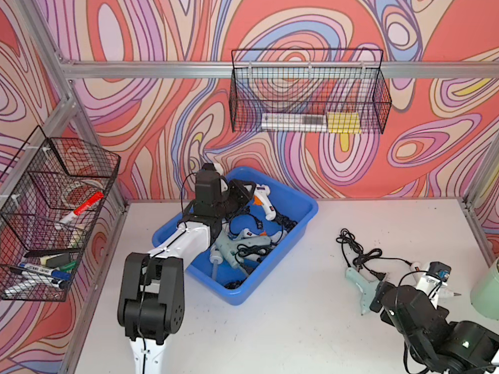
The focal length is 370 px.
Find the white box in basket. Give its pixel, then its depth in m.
(302, 122), 0.849 m
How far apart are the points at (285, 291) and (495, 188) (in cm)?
73.5
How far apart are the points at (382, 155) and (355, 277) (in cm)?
40.5
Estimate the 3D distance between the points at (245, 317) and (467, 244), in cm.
71.4
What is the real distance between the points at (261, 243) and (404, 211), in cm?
52.6
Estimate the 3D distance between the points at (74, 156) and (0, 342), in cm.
49.2
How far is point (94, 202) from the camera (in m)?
0.772
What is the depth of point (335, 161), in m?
1.160
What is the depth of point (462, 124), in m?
1.061
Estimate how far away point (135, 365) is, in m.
0.613
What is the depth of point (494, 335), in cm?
52.7
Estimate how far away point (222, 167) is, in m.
1.168
